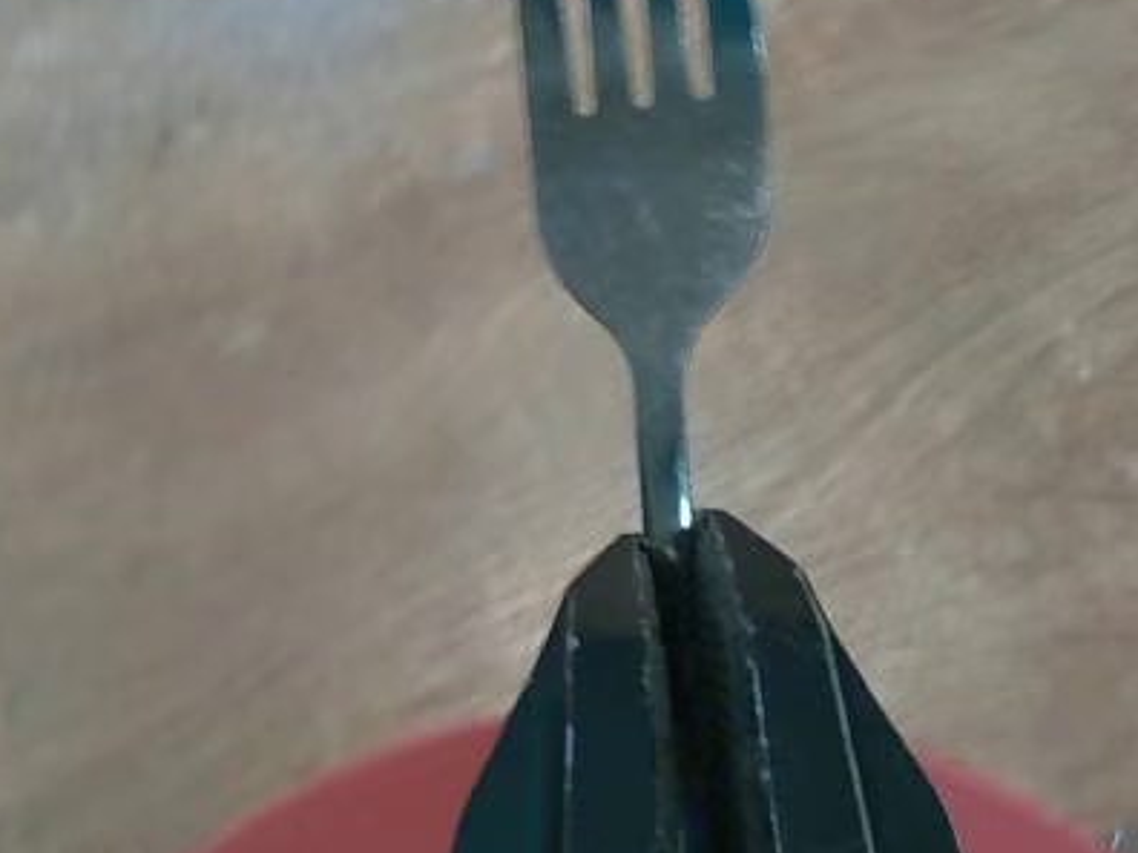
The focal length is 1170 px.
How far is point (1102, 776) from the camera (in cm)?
18.0
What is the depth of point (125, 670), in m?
0.207
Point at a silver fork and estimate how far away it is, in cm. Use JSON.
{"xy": [650, 188], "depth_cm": 11.3}
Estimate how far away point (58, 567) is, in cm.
21.9
